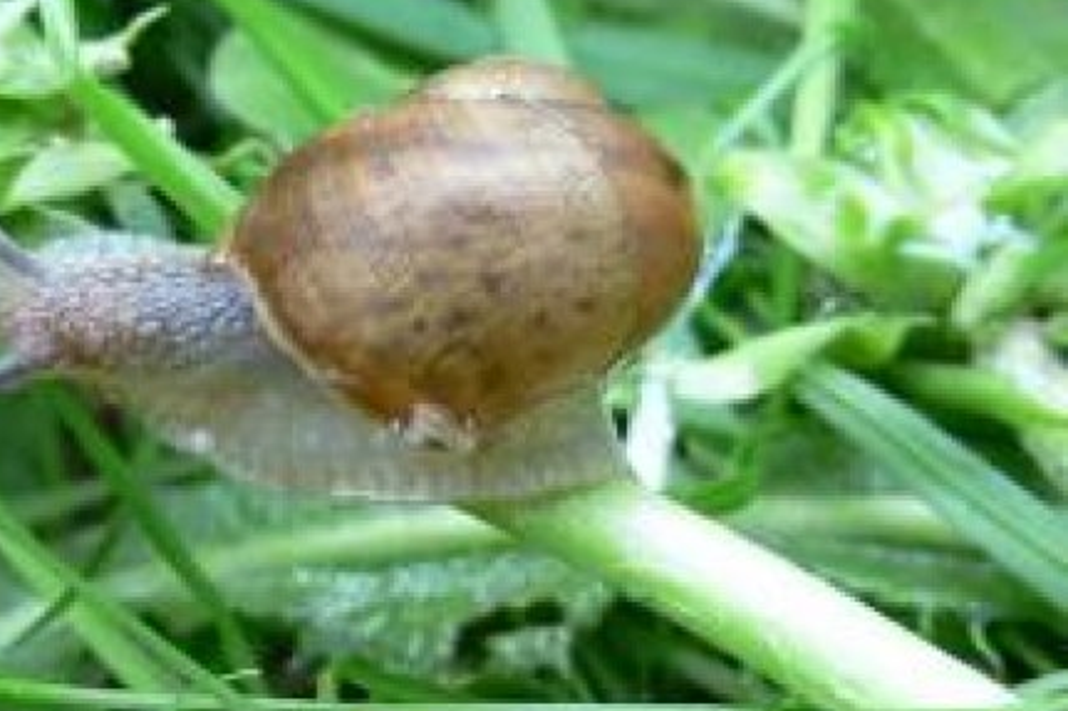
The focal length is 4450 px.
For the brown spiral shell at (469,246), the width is 0.018 metres.
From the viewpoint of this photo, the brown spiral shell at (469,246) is 0.178 metres away.
